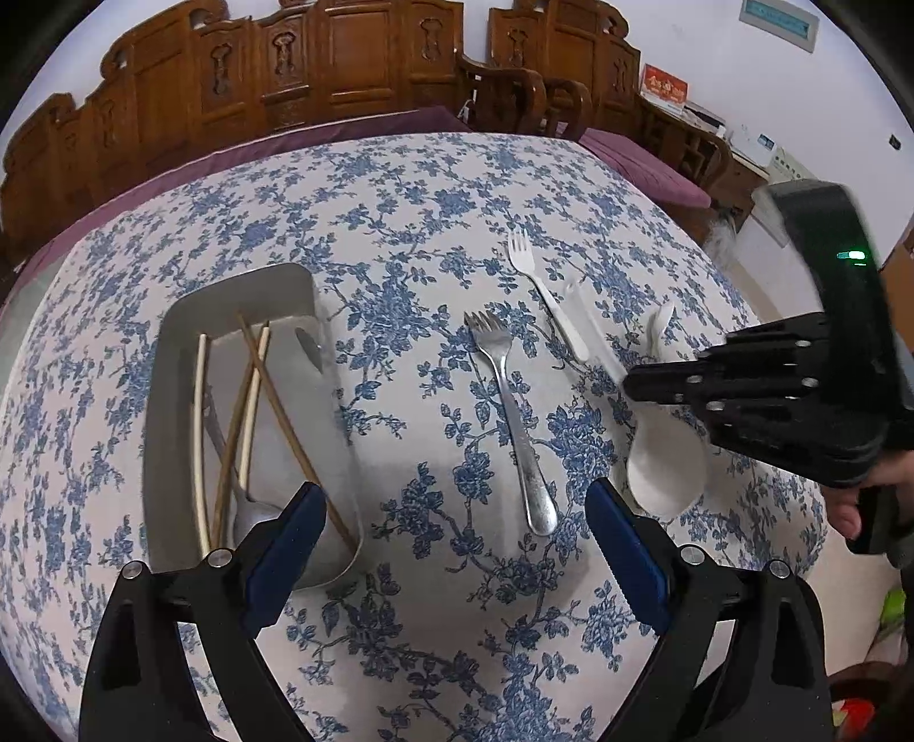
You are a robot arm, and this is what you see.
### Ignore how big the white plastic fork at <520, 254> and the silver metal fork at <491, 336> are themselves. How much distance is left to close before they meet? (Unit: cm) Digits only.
4.4

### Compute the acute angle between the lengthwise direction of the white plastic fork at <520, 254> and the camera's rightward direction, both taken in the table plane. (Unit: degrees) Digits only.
79

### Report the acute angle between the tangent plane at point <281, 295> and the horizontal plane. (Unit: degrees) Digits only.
89

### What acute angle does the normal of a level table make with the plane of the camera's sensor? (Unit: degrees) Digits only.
56

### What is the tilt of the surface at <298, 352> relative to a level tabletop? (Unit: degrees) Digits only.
1

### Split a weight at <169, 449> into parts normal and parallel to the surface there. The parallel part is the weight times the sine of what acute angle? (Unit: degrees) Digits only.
90

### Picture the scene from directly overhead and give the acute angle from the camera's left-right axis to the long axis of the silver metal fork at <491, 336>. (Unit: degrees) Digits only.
76

